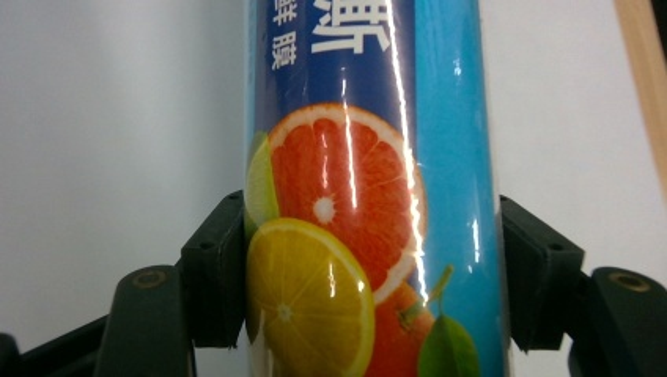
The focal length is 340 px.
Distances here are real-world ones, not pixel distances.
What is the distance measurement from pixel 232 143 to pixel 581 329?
0.463 ft

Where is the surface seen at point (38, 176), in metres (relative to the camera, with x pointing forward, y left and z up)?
(0.132, 0.114, 0.004)

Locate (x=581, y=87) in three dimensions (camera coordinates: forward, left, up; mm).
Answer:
(247, -181, 74)

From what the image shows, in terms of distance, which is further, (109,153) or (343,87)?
(109,153)

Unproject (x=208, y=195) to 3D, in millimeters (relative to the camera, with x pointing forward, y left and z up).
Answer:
(152, 56, -3)

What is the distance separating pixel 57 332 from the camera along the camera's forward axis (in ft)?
0.423

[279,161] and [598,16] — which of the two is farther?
[598,16]

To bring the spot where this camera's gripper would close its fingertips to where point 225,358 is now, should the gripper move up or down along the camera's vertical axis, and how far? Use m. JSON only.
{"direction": "down", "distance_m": 0.066}

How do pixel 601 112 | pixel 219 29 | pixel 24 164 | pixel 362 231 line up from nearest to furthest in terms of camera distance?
pixel 362 231
pixel 24 164
pixel 219 29
pixel 601 112

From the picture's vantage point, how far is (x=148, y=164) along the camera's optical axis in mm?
145

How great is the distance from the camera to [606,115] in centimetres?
25.4

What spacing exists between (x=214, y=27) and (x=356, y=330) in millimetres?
158

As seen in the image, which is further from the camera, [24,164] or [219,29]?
[219,29]

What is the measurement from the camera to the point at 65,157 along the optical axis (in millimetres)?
135

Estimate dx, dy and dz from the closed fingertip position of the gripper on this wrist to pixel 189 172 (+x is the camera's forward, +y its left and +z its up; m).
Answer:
(0.038, 0.072, 0.014)

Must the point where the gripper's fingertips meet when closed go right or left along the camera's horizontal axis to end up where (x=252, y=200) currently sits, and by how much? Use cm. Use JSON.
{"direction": "left", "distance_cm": 2.3}

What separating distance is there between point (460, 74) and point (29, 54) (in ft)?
0.542

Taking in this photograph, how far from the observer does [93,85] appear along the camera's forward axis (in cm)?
14.1

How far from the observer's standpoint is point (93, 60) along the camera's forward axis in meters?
0.142

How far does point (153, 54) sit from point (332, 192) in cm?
14.0

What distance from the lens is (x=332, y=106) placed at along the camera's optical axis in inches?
1.97

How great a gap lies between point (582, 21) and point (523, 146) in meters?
0.122

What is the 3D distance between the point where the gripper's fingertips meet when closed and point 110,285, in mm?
106

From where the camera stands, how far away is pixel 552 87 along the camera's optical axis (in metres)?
0.237

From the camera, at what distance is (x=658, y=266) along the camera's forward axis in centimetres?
25.8

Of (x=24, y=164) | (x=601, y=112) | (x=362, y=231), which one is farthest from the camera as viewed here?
(x=601, y=112)

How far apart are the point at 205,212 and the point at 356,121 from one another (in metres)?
0.120
